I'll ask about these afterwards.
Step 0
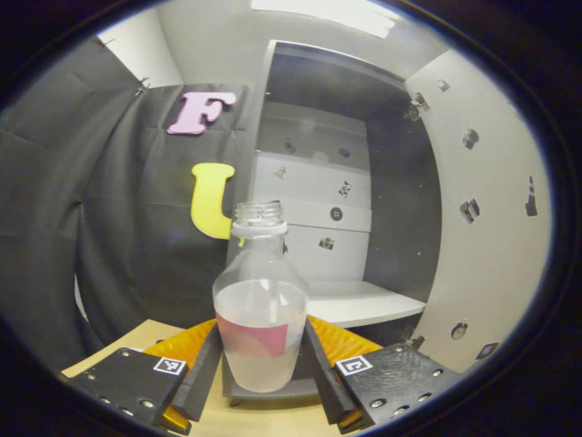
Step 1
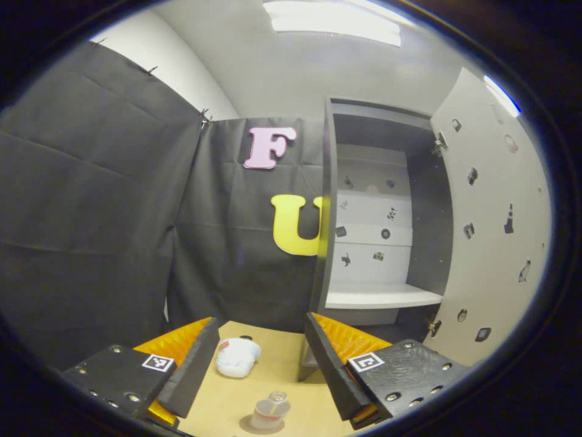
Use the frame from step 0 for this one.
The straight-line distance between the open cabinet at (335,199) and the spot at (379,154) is 24.7 cm.
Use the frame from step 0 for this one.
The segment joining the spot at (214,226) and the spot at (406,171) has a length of 66.8 cm.
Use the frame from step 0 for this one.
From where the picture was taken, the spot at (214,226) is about 67.9 cm away.
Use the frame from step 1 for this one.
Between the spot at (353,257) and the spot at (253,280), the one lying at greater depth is the spot at (253,280).
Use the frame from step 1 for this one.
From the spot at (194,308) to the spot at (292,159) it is 117.8 cm.
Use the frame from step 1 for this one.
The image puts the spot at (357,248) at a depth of 74.3 cm.
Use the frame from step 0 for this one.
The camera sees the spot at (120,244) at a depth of 57.6 cm.
